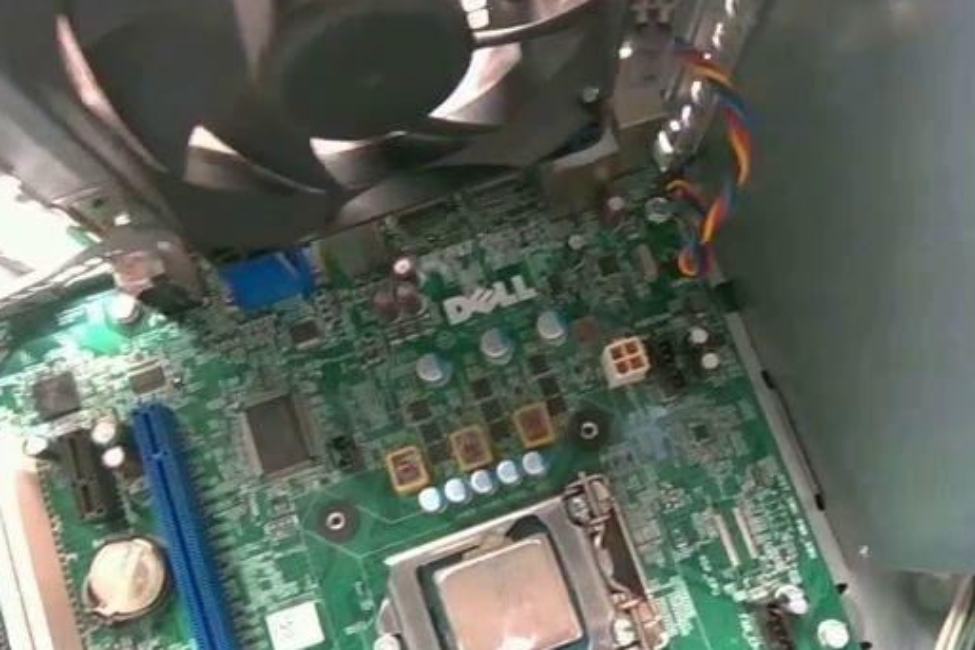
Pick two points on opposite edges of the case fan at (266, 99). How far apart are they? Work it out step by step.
Real size ≈ 9.2 cm
Edges: (82, 99), (582, 99)
Size in pixels = 582 - 82 = 500 px
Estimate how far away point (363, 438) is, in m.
0.213
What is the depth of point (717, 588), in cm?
20.8
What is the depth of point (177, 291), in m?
0.207
